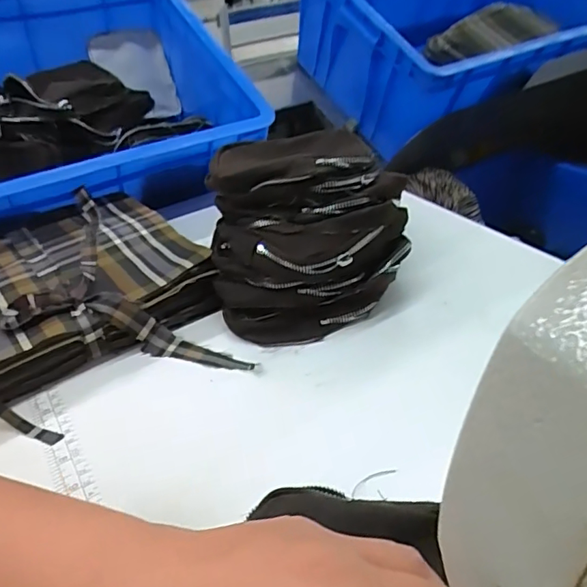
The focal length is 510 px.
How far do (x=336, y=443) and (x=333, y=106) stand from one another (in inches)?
31.94

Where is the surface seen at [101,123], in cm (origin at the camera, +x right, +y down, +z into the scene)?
(-25.1, -22.2, 66.8)

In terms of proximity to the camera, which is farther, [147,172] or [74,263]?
[147,172]

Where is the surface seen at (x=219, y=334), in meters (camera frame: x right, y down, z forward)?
(-0.061, 0.034, 0.423)

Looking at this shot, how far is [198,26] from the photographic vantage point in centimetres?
75.4

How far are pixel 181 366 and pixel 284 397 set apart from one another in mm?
86

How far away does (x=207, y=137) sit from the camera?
601 mm

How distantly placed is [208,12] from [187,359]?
4.900 ft

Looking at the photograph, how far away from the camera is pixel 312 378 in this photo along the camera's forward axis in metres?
0.378

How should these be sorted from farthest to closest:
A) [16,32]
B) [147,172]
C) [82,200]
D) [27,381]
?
[16,32]
[147,172]
[82,200]
[27,381]

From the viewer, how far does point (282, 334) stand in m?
0.413

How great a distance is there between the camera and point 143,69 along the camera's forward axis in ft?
2.701

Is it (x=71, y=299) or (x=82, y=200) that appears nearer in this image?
(x=71, y=299)

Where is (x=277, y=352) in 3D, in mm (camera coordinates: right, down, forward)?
(-13, 47, 405)

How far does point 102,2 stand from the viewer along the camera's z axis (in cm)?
74.9

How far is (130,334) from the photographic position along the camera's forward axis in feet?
1.350

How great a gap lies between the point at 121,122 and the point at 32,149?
0.124 metres

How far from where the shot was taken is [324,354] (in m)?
0.397

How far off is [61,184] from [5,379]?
23.9cm

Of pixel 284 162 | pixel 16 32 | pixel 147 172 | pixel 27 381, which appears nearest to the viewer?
pixel 27 381

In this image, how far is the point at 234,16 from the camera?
3.419 feet

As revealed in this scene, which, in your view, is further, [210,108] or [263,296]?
[210,108]

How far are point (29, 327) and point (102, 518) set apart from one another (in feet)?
0.701
